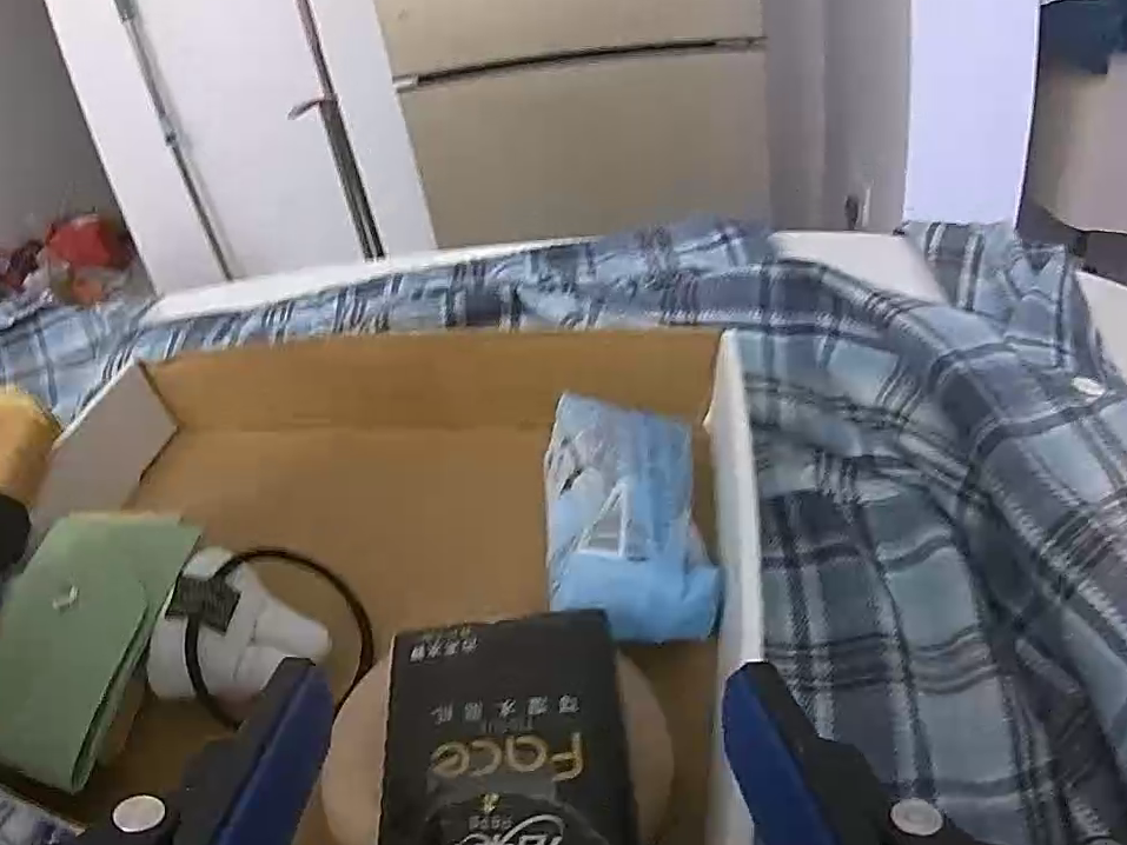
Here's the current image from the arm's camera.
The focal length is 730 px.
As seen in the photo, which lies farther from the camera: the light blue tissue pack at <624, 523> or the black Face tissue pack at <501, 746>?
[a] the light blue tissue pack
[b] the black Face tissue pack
[a]
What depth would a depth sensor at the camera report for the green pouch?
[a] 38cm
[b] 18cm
[b]
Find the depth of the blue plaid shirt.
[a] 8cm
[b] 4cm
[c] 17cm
[c]
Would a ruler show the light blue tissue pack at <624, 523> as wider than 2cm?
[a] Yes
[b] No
[a]
